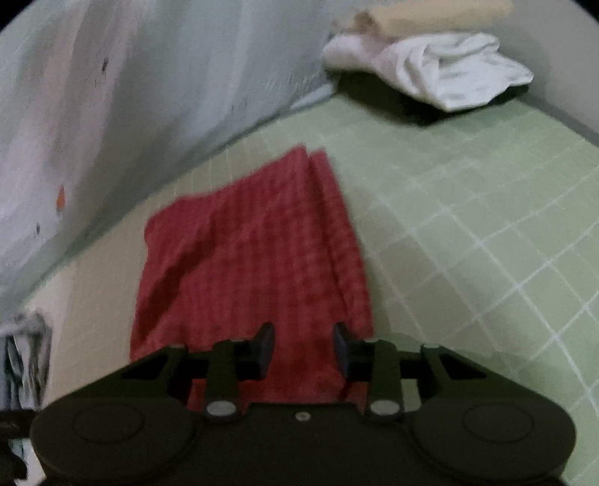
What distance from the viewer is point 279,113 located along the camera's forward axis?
50.7 cm

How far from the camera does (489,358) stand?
13.7 cm

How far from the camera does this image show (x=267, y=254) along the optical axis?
26.6cm

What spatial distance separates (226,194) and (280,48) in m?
0.31

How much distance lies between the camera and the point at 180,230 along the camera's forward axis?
1.181 ft

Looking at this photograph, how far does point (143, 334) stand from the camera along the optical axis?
0.25m

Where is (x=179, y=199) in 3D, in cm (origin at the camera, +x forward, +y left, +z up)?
(40.2, 20.1, 9.7)

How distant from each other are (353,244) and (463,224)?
0.318ft

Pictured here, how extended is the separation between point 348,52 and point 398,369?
41.3 centimetres

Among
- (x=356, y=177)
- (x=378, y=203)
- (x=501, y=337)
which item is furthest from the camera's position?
(x=356, y=177)

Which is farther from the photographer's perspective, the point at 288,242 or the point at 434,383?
the point at 288,242

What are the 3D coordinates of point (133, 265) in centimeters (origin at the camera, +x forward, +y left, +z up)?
(37.6, 27.1, -0.7)

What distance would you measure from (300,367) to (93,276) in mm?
482

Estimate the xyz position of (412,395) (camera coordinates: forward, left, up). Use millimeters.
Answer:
(133, -59, -75)

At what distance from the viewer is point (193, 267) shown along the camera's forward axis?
0.29 metres

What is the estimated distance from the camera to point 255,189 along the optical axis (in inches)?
13.73

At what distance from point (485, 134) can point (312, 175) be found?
0.762ft

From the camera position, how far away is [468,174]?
0.24 metres

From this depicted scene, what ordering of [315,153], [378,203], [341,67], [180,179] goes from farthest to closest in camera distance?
[180,179] → [341,67] → [315,153] → [378,203]

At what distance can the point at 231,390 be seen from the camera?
0.06 metres

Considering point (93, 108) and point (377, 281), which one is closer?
point (377, 281)

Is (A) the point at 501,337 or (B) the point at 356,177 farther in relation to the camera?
(B) the point at 356,177

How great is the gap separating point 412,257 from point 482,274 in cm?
5.8
